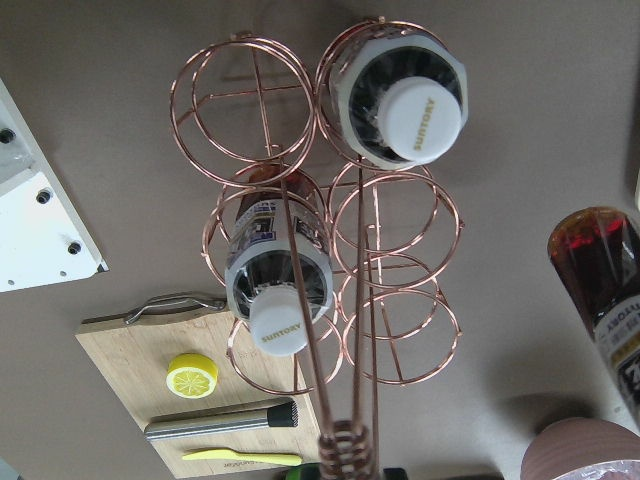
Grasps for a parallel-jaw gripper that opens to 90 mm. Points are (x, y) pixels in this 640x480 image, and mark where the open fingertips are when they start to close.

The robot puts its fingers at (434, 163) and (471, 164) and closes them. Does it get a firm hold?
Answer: No

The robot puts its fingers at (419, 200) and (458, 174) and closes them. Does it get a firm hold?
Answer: Yes

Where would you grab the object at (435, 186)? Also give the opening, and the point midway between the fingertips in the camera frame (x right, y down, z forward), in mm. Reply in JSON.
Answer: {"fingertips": [[420, 194], [448, 172]], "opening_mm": 33, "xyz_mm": [106, -56, 434]}

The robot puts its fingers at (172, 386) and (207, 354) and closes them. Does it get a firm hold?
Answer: Yes

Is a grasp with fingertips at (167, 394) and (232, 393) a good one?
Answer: No

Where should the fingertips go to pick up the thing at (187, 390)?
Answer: [[160, 366], [225, 378]]

